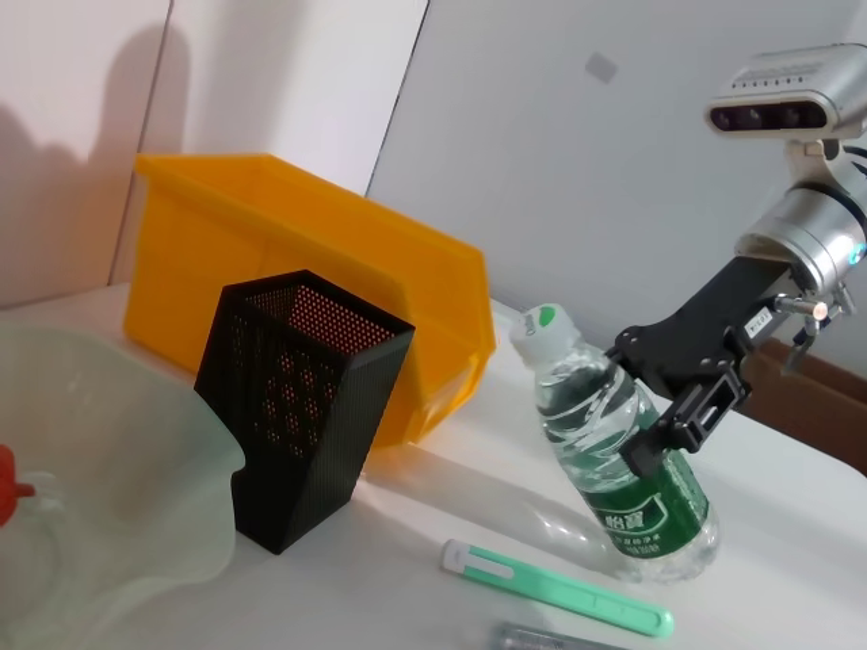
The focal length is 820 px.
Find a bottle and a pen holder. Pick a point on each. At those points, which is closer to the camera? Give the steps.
Bottle: at (610, 452), depth ≈ 41.6 cm
Pen holder: at (301, 394), depth ≈ 36.3 cm
Compare the depths: 36.3 < 41.6
Closer to the camera: pen holder
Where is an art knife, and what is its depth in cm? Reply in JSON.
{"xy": [557, 591], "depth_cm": 42.5}
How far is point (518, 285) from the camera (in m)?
0.923
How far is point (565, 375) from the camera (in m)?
0.418
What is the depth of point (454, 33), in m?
0.883
